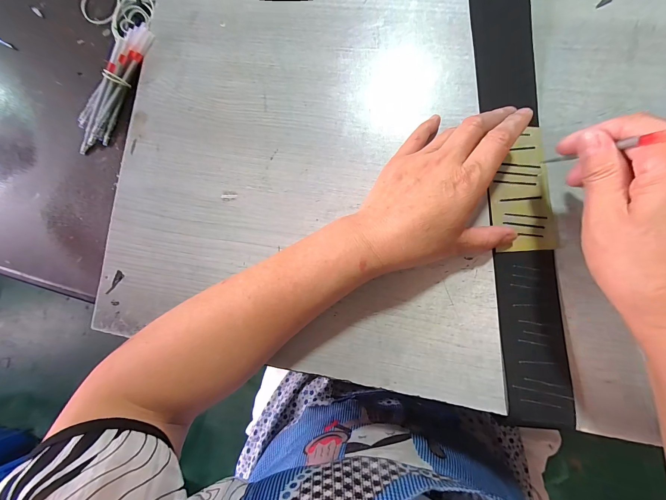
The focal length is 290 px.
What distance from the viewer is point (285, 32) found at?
291mm

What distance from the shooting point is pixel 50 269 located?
30.3cm

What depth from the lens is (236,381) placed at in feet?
0.725

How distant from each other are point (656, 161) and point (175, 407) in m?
0.334

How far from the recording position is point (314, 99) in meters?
0.285

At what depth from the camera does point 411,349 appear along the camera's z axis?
254 mm

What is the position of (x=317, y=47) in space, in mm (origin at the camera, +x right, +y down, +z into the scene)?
(-16, -201, 288)

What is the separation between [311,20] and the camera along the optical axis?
0.287 m

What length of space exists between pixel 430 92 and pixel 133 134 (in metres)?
0.302

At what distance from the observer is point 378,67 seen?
0.280m

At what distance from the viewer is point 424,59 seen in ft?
0.912

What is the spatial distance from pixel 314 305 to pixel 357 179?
0.129 metres

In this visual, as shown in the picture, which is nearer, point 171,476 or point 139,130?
point 171,476

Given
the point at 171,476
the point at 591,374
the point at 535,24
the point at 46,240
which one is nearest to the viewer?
the point at 171,476

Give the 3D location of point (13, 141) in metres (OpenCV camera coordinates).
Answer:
(-0.347, -0.118, 0.314)

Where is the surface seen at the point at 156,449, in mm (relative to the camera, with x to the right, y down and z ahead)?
(-112, 127, 184)

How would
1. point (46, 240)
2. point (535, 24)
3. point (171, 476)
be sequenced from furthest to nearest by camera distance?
point (46, 240)
point (535, 24)
point (171, 476)

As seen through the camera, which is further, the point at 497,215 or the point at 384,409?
the point at 384,409

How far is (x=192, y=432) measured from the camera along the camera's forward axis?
1.004 meters

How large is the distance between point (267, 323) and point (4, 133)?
36.9 cm

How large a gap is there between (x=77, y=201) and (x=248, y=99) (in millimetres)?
207

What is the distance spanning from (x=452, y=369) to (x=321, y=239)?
0.523ft

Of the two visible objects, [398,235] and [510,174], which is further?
[510,174]
